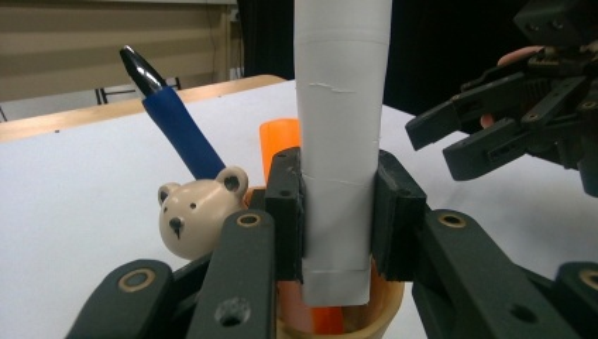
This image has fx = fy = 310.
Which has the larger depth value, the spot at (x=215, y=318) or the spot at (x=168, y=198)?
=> the spot at (x=168, y=198)
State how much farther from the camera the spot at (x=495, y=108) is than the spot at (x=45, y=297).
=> roughly 5.3 cm
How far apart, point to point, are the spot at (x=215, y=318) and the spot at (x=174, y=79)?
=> roughly 221.4 cm
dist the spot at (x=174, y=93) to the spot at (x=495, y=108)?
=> roughly 21.7 cm
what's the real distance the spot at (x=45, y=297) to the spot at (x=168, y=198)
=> roughly 13.3 cm
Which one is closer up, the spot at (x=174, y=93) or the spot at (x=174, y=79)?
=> the spot at (x=174, y=93)
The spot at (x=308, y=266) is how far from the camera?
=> roughly 9.0 cm
